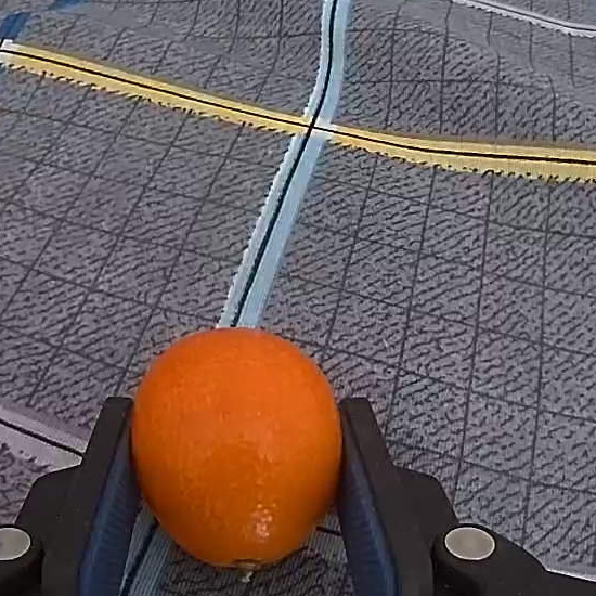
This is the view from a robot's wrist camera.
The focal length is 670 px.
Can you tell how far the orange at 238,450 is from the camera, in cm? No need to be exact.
10 cm.

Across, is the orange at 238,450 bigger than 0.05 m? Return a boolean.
False

